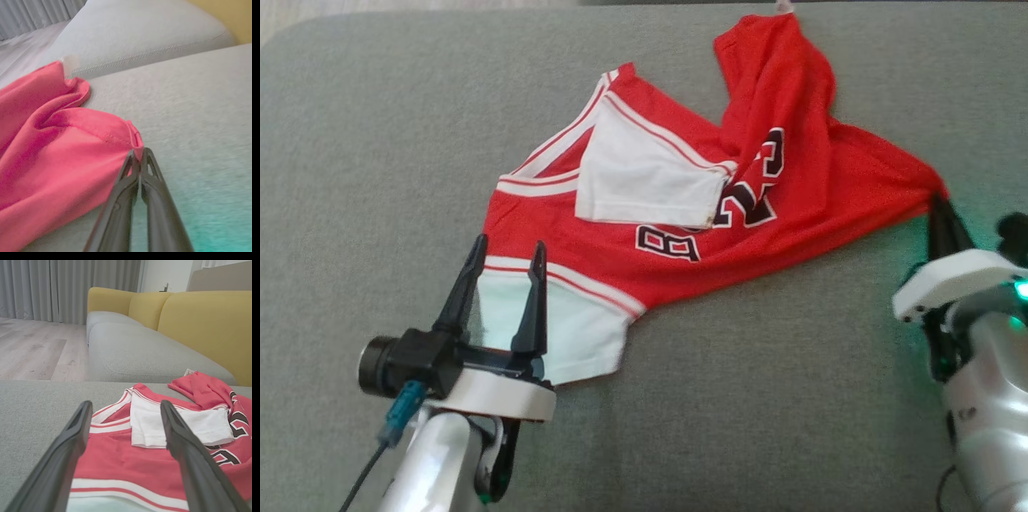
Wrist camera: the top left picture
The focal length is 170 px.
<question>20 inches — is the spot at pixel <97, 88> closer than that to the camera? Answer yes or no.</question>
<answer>yes</answer>
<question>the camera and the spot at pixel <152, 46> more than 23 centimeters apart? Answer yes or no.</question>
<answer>yes</answer>
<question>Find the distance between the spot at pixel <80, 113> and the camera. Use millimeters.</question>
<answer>167 millimeters</answer>
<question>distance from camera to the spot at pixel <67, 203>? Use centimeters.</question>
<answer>10.4 centimeters</answer>
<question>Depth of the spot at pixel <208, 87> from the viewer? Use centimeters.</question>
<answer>19.0 centimeters</answer>
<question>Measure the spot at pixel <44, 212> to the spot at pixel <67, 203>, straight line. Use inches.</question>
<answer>0.6 inches</answer>
